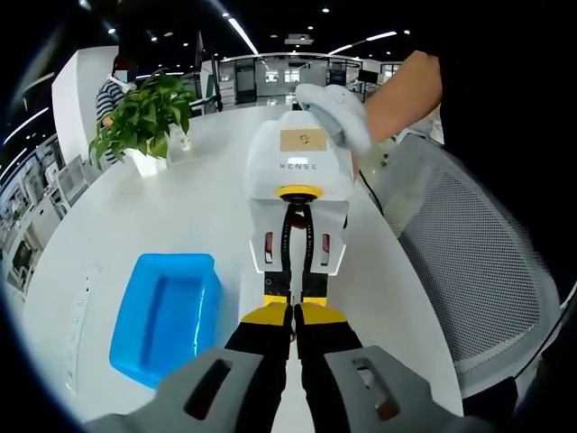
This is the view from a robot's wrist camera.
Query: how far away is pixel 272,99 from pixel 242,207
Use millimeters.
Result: 5973
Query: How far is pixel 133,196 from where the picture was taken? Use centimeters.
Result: 41.9
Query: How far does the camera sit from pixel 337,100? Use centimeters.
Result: 9.4
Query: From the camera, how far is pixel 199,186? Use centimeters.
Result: 43.1
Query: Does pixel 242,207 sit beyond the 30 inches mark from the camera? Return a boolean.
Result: false
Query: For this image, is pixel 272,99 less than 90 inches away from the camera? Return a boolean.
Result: false
